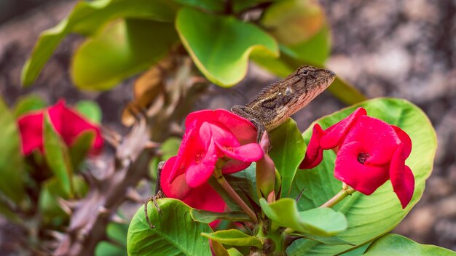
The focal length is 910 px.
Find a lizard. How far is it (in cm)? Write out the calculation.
Pixel: (272, 108)
Edges: (144, 204), (328, 70)
Span in pixels = √((328 - 144)² + (204 - 70)²) = 228 px
True span ≈ 9.2 cm
Depth = focal length · true span / span in pixels = 910 · 9.2 / 228 = 36.7 cm
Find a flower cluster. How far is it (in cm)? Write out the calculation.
Pixel: (208, 156)
Edges: (175, 198), (241, 117)
Span in pixels = √((241 - 175)² + (198 - 117)²) = 104 px
True span ≈ 3.5 cm
Depth = focal length · true span / span in pixels = 910 · 3.5 / 104 = 30.6 cm
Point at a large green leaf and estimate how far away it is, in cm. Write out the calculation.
Pixel: (121, 52)
Edges: (71, 76), (173, 26)
Span in pixels = √((173 - 71)² + (76 - 26)²) = 114 px
True span ≈ 6.1 cm
Depth = focal length · true span / span in pixels = 910 · 6.1 / 114 = 48.7 cm
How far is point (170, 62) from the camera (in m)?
0.468
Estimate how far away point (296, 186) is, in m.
0.330
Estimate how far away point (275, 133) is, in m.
0.334
